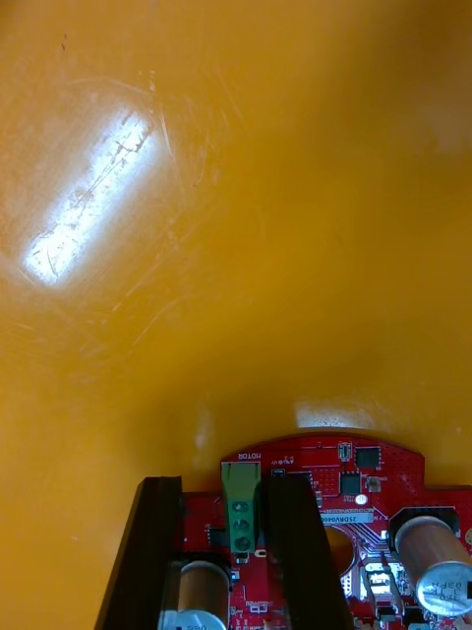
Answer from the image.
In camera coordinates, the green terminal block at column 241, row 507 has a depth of 92 mm.
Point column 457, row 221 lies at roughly 82 mm from the camera.
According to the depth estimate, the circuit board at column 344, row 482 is 103 mm from the camera.
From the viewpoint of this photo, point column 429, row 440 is 102 mm away.
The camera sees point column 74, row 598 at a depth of 132 mm.
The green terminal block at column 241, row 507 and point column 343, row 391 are 38 mm apart.
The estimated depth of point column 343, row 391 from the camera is 98 mm.
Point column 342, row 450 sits 102 mm from the camera.
